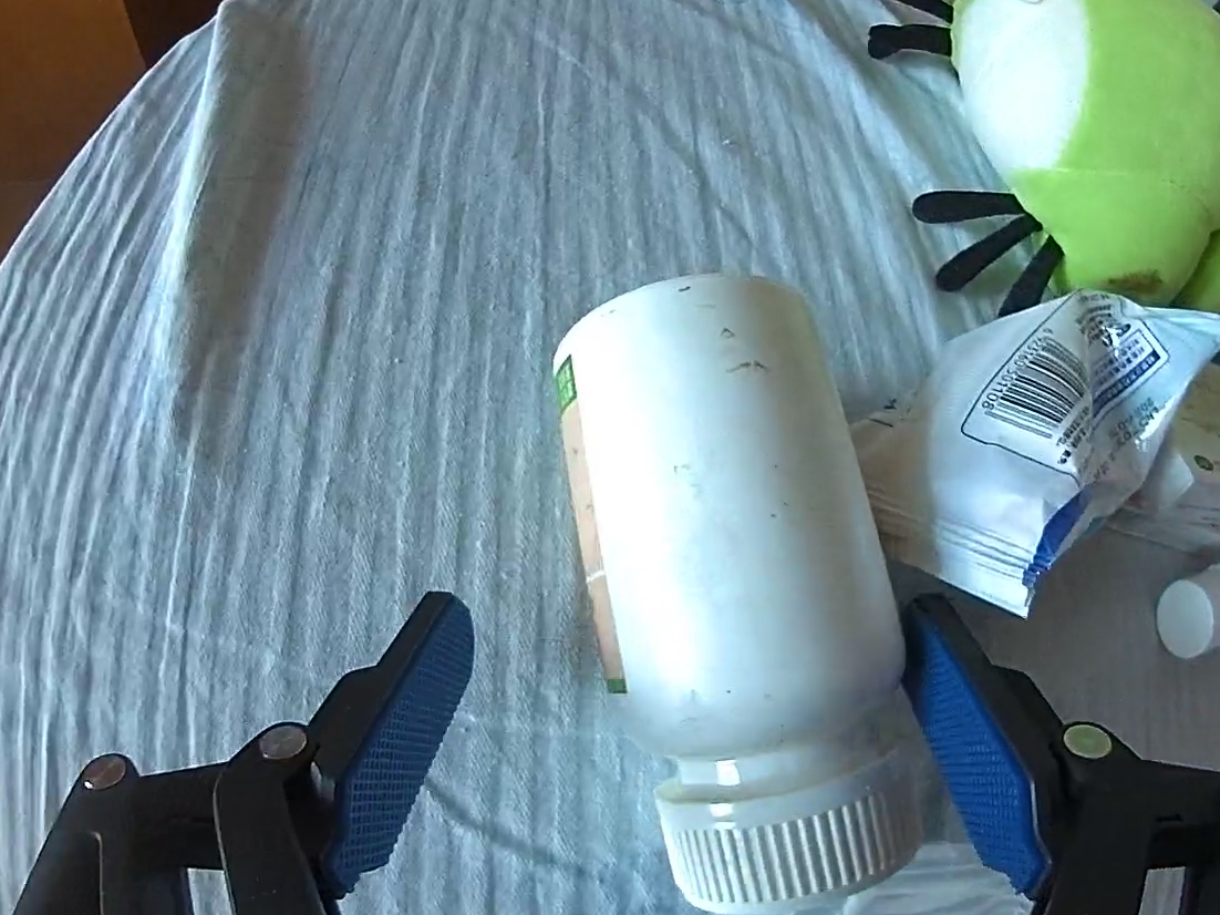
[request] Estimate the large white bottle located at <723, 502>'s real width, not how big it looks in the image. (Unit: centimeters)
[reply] Approx. 4.8 cm
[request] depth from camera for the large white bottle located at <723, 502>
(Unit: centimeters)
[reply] Approx. 9.8 cm
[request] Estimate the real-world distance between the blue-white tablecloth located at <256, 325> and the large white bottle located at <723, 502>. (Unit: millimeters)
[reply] Approx. 121 mm
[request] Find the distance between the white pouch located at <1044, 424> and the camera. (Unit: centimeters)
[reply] Approx. 11.5 cm
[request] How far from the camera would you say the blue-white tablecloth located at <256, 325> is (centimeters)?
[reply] Approx. 14.0 cm
